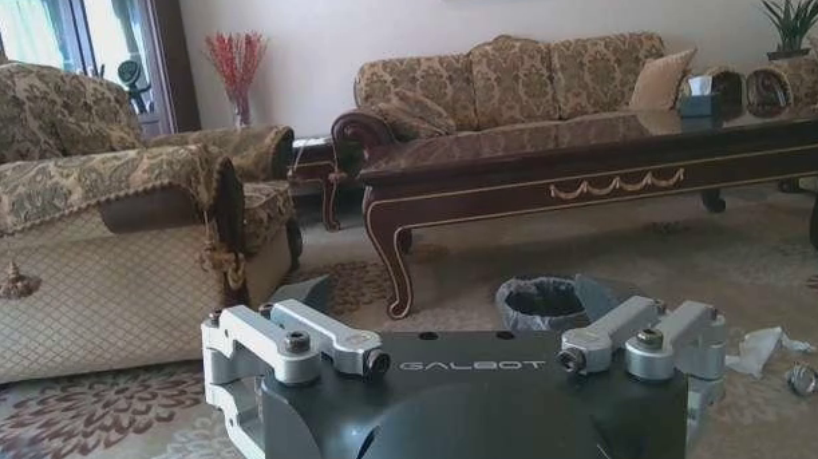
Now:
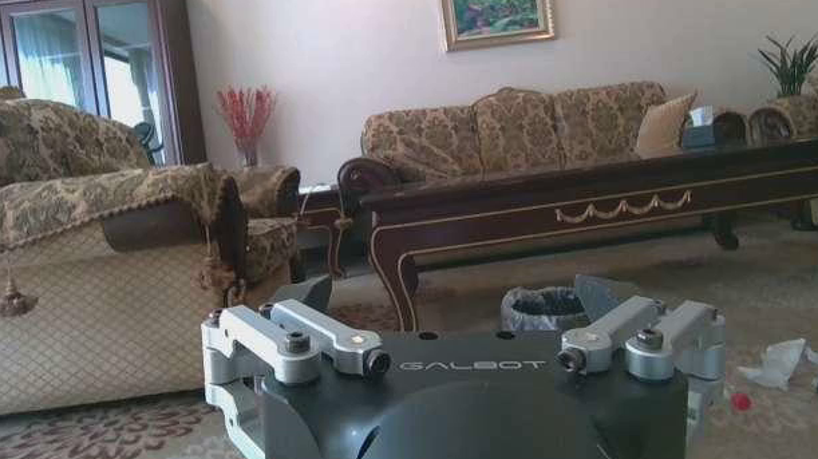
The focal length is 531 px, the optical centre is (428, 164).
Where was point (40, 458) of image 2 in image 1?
[58, 427]
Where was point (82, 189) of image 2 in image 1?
[76, 173]
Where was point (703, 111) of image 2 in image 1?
[702, 80]
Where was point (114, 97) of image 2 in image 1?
[97, 38]
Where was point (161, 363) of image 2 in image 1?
[166, 336]
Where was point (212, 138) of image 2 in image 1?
[201, 84]
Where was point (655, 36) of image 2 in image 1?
out of view
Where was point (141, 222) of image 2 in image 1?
[138, 207]
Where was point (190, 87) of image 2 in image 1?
[177, 31]
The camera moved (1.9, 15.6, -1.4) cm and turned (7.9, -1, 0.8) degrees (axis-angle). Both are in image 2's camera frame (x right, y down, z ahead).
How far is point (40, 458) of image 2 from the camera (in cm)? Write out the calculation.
Same point in image 1: (58, 427)
Lens distortion: small
With the camera's turn undone = (58, 427) rotated by (-7.9, 1, -0.8) degrees = (46, 527)
Shift in y = 527 - 458 = 69 px
Pixels from centre = 527 - 164 = 363 px
Depth = (focal length * move down - pixels from centre * move ahead) / shift = (531 * 15.6 - 363 * (-1.4)) / 69 = (8283.6 - (-508.2)) / 69 = 8791.8 / 69 = 127.4 cm
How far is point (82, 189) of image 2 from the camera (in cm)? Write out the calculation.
Same point in image 1: (76, 173)
Lens distortion: small
With the camera's turn undone = (76, 173) rotated by (-7.9, 1, -0.8) degrees = (86, 251)
Shift in y = 251 - 189 = 62 px
Pixels from centre = 251 - 164 = 87 px
Depth = (focal length * move down - pixels from centre * move ahead) / shift = (531 * 15.6 - 87 * (-1.4)) / 62 = (8283.6 - (-121.8)) / 62 = 8405.4 / 62 = 135.6 cm
